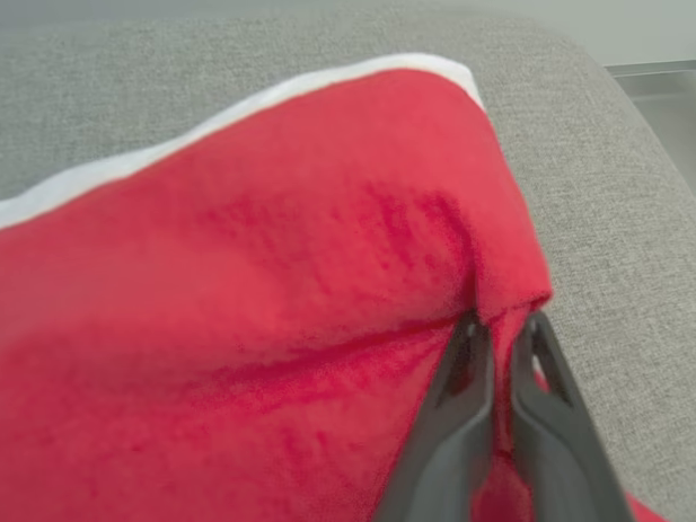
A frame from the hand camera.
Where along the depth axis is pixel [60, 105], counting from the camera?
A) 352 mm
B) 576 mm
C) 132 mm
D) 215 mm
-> D
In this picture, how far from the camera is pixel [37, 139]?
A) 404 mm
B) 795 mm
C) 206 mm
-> C
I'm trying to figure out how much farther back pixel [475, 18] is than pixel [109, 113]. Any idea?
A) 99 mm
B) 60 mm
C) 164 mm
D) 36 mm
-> B
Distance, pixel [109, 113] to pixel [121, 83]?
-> 16 mm.
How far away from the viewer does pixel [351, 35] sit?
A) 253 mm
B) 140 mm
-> A
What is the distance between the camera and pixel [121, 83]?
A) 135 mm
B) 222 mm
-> B
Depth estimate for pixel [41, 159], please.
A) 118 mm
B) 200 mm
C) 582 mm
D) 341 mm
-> B
